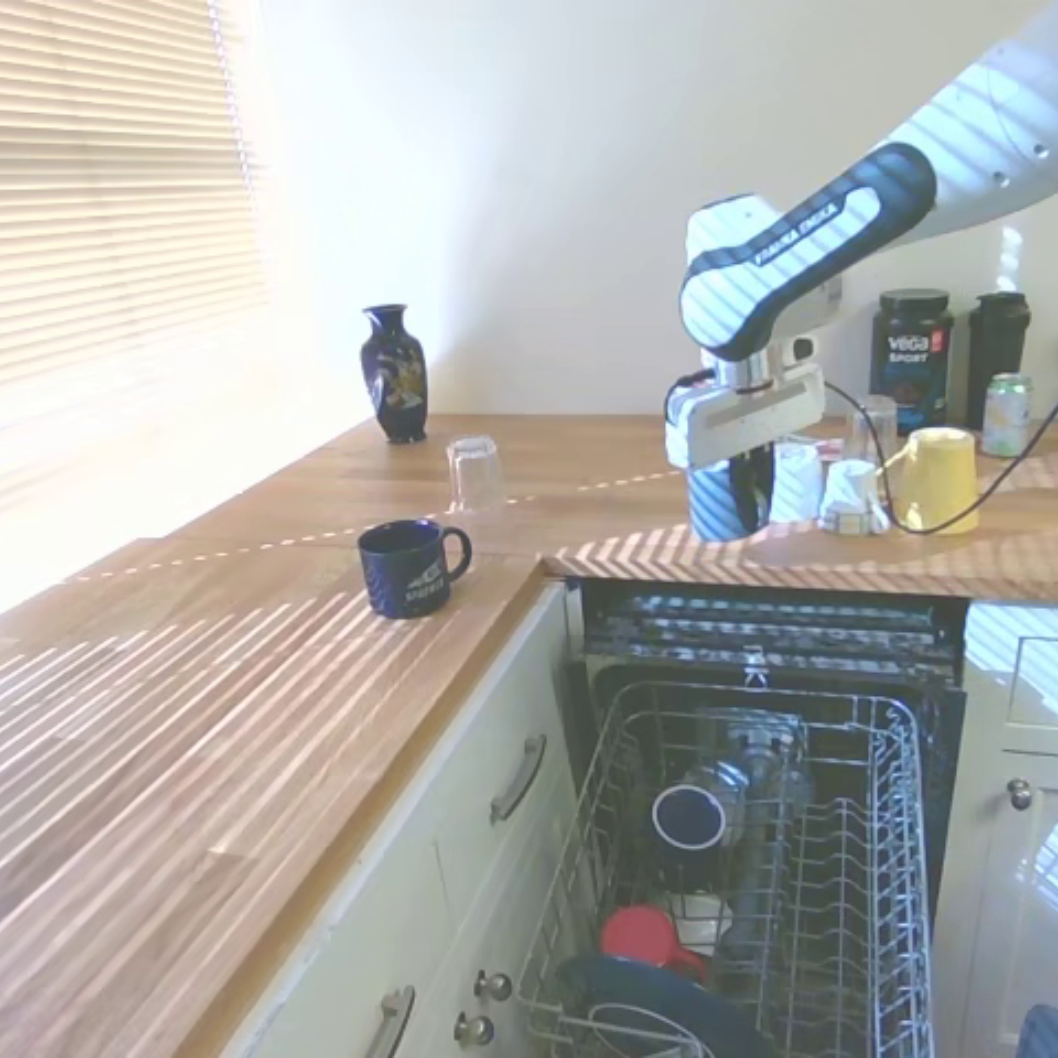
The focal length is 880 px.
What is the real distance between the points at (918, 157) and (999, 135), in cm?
5.2
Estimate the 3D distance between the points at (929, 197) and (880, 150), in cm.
4.8
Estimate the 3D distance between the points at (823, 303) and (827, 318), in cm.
2.7
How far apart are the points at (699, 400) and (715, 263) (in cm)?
17.6
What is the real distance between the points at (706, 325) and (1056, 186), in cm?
27.6
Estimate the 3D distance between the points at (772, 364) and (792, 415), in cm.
8.6
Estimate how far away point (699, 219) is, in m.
0.844
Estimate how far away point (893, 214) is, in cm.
61.9
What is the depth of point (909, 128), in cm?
61.2
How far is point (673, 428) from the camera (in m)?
0.897
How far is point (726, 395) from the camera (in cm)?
90.2
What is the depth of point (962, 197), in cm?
60.8
